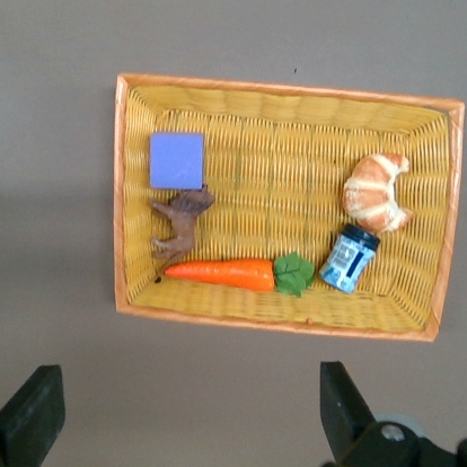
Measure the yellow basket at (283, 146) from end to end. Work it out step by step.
True size ≈ 39.6 cm
Opposite edges: (114, 195), (455, 221)
Size in pixels = √((455 − 114)² + (221 − 195)²) = 342 px
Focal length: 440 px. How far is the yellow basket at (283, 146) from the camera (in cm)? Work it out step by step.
Distance from the camera = focal length × true size ÷ size in pixels = 440 × 39.6 ÷ 342 = 50.9 cm
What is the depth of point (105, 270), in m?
0.587
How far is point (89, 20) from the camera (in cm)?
54.7
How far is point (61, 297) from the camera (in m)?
0.594
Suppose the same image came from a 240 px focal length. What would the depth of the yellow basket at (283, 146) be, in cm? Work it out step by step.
Distance from the camera = focal length × true size ÷ size in pixels = 240 × 39.6 ÷ 342 = 27.8 cm
